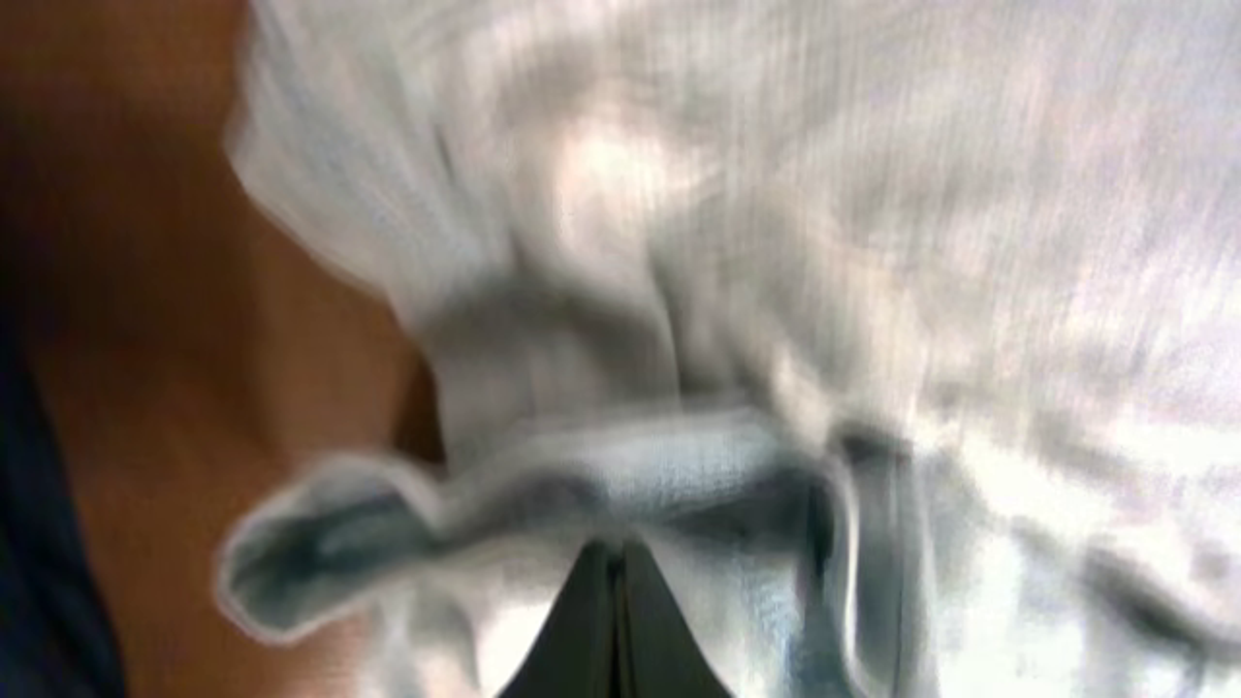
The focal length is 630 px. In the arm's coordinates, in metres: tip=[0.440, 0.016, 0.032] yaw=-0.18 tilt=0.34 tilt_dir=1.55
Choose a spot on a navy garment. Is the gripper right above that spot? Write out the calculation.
Navy garment: pixel (59, 640)
Spot straight below the gripper: (628, 491)
Offset right in the picture ≈ -0.124 m
Offset up in the picture ≈ -0.037 m
Picture right, in the arm's axes = (cos(yaw), sin(yaw)) = (cos(-0.18), sin(-0.18)) = (0.984, -0.179)
Picture up, in the arm's axes = (-sin(yaw), cos(yaw)) = (0.179, 0.984)
Move = offset right · picture right + offset up · picture up = -0.124 · (0.984, -0.179) + (-0.037) · (0.179, 0.984) = (-0.129, -0.014) m
Target = tip + move = (0.440, 0.016) + (-0.129, -0.014) = (0.311, 0.002) m
Distance to move = √((-0.129)² + (-0.014)²) = 0.130 m
Lined up (within 0.02 m)? 0.130 ≥ 0.02, so no
